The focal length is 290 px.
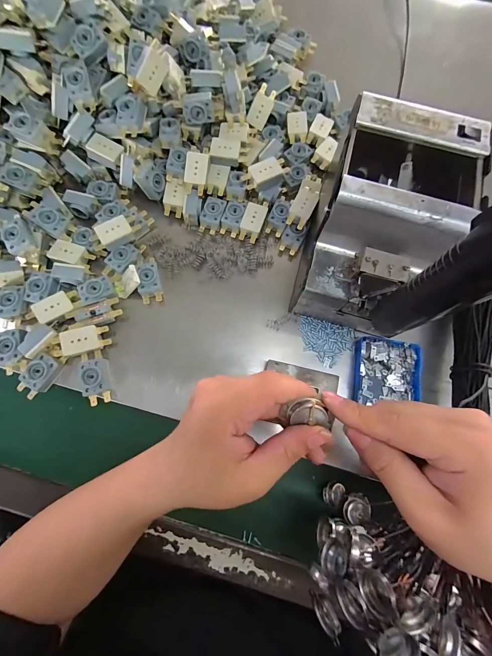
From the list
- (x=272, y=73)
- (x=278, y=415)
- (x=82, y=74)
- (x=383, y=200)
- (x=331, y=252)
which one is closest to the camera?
(x=278, y=415)

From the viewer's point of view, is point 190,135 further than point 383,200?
Yes

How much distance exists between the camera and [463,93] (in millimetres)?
485

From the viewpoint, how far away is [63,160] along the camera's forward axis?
0.379 metres

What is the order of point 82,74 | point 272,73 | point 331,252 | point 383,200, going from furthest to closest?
point 272,73, point 82,74, point 331,252, point 383,200

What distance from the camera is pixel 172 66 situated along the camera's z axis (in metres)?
0.354

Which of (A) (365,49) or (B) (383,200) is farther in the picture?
(A) (365,49)

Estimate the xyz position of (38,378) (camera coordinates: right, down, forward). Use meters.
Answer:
(-0.224, 0.054, 0.317)

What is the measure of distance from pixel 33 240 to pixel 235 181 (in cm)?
25.3

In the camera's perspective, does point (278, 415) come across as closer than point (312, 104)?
Yes

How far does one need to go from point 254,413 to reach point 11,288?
1.109ft

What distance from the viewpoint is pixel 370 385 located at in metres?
0.342

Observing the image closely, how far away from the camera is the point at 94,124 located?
365 mm

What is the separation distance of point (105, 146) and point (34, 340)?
25.2 cm

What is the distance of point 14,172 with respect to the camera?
354 mm

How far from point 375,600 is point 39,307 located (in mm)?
406

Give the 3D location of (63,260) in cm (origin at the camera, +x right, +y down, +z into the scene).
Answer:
(-21.6, -7.9, 34.8)

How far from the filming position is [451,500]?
15.5cm

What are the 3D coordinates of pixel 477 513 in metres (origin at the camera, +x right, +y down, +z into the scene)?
(0.117, 0.093, 0.148)

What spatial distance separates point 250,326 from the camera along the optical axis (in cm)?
37.8

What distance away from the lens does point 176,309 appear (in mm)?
368

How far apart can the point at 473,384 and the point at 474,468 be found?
188 millimetres

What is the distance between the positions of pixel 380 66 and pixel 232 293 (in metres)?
0.456
